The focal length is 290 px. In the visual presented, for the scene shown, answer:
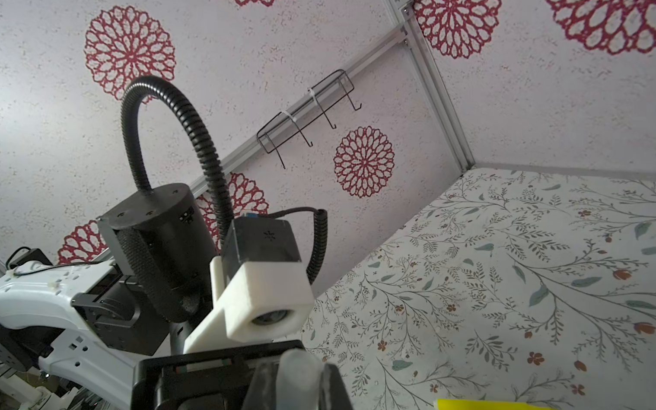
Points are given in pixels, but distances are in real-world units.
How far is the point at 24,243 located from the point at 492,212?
97.9cm

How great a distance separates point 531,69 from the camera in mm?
585

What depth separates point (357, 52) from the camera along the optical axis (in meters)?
0.72

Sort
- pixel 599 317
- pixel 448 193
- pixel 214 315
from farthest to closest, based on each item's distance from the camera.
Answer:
pixel 448 193 → pixel 599 317 → pixel 214 315

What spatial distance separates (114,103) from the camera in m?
0.57

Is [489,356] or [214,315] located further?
[489,356]

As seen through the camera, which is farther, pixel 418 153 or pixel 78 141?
pixel 418 153

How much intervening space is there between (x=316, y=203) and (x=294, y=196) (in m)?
0.06

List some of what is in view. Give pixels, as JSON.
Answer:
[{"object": "coiled black cable", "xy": [316, 250]}]

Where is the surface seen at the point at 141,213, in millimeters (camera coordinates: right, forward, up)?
(-120, 174, -5)

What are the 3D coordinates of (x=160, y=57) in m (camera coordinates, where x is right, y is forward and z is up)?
(-0.351, 0.581, 0.287)

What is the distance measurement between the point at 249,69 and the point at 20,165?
505mm

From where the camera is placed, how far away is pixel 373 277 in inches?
26.03

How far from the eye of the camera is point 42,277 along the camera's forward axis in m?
0.27

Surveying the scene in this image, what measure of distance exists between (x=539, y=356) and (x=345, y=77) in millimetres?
587

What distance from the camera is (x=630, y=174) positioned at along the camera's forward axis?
1.751ft

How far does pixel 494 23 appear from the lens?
1.937 feet

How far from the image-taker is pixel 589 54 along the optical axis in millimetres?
504
